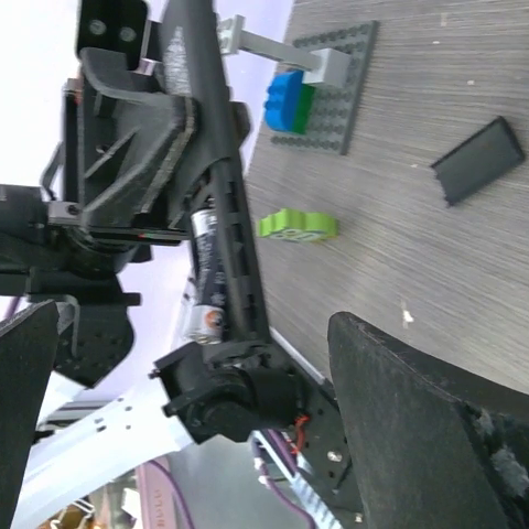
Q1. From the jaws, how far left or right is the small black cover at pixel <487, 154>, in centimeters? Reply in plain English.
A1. Lining my fingers up with the small black cover at pixel <487, 154> takes a sideways move of 20.7 centimeters to the right.

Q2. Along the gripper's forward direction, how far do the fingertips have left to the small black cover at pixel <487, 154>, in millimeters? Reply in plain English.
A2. Counting only the direction the gripper points, the small black cover at pixel <487, 154> is ahead of the jaw tips by 194 millimeters.

